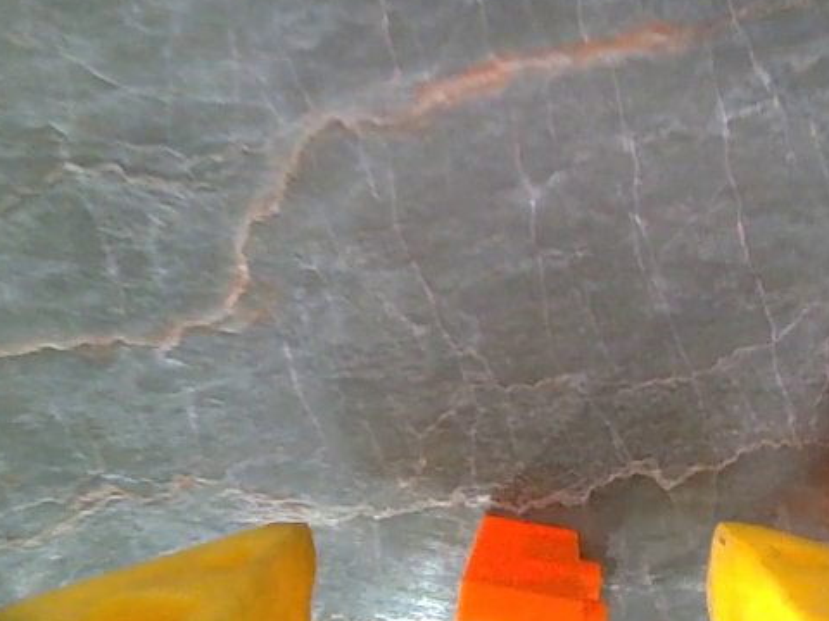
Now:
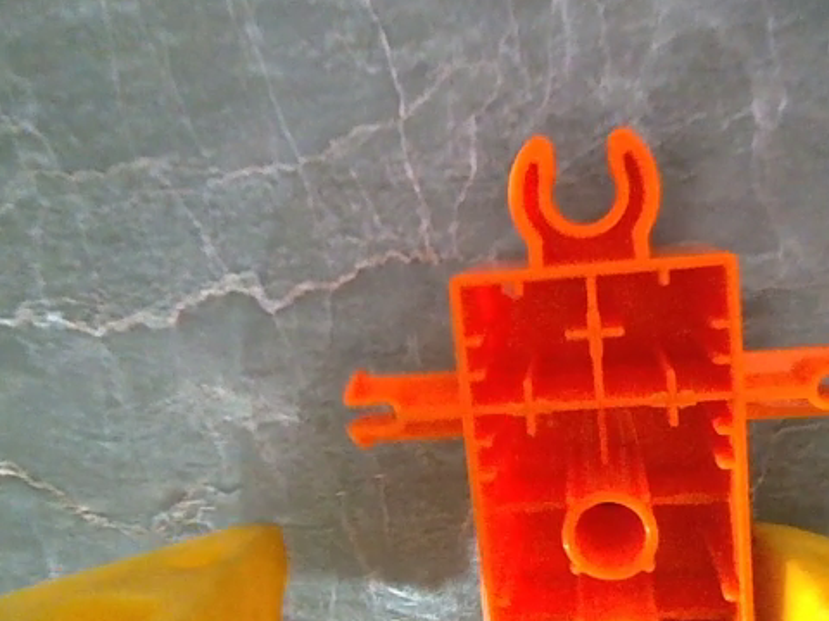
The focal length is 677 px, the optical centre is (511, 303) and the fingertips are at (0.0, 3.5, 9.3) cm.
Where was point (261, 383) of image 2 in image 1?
[657, 546]
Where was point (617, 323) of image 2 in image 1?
out of view
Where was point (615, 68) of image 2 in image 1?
out of view
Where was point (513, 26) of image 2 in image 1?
out of view
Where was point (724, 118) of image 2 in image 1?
out of view
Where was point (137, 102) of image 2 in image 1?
[562, 332]
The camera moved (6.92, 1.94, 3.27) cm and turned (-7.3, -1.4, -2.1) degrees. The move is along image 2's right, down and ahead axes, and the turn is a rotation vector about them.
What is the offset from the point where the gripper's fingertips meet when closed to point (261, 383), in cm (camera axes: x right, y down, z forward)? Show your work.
Same point in image 1: (657, 546)
Lens distortion: small
Without the rotation = (657, 546) rotated by (7.3, 1.4, 2.1) degrees = (662, 459)
Shift in x = 662 − 261 = 401 px
Pixels from centre = 662 − 511 = 151 px
Depth = (focal length × move right − pixels from centre × move ahead) / shift = (677 × 6.92 − 151 × 3.27) / 401 = (4684.84 − 493.77) / 401 = 4191.07 / 401 = 10.5 cm
Right of the camera = (x − centre x) × depth / focal length = (261 − 511) × 10.5 / 677 = -3.9 cm
Down from the camera = (y − centre y) × depth / focal length = (383 − 303) × 10.5 / 677 = 1.2 cm
Offset = (right, down, depth) − fingertips = (-3.9, 1.2, 10.5) − (0.0, 3.5, 9.3) = (-3.9, -2.3, 1.2) cm
If I closed now, would that point be between the fingertips? no
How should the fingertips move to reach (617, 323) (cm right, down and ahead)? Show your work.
Same point in image 1: out of view, so can't triangulate
Depth by eye ≈ 8.1 cm
Right of the camera = (x − centre x) × depth / focal length = (617 − 511) × 8.1 / 677 = 1.3 cm
Down from the camera = (y − centre y) × depth / focal length = (323 − 303) × 8.1 / 677 = 0.2 cm
Offset = (right, down, depth) − fingertips = (1.3, 0.2, 8.1) − (0.0, 3.5, 9.3) = (1.3, -3.3, -1.2) cm
If I closed now, would that point be between the fingertips? no
